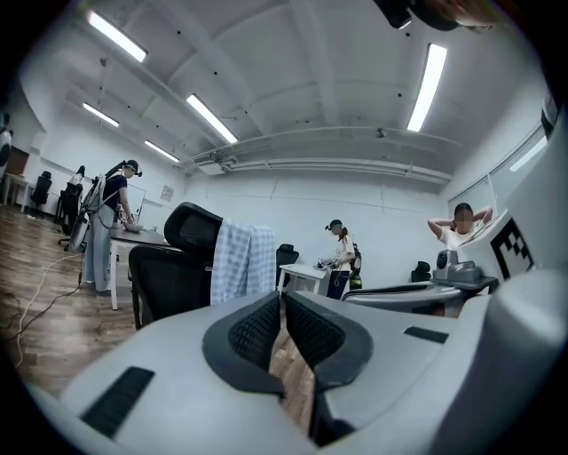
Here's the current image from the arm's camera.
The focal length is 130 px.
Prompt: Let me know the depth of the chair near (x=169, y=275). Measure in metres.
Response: 0.31 meters

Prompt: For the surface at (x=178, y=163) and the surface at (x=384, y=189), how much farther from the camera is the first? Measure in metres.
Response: 1.50 meters

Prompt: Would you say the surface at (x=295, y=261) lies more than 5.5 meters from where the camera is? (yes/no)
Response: no

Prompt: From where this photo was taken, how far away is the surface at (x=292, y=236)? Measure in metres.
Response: 2.77 meters

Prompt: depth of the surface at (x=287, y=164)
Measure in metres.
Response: 2.66 meters

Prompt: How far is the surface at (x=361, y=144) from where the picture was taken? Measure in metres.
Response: 2.43 meters

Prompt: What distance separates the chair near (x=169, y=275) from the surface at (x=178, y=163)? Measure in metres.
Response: 5.45 meters

